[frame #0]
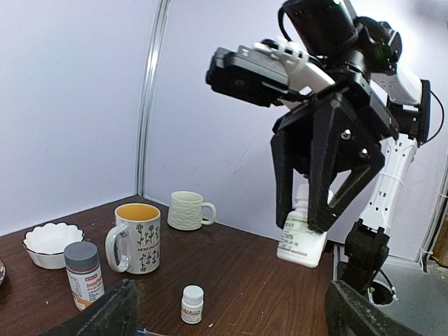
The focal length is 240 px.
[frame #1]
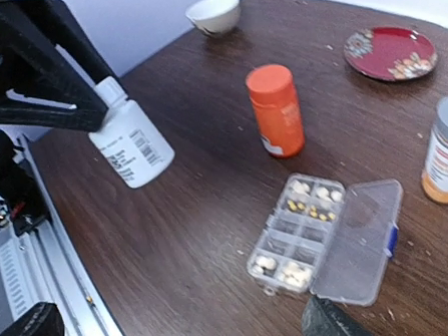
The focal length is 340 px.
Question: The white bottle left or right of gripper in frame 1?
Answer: left

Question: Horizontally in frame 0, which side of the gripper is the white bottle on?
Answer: right

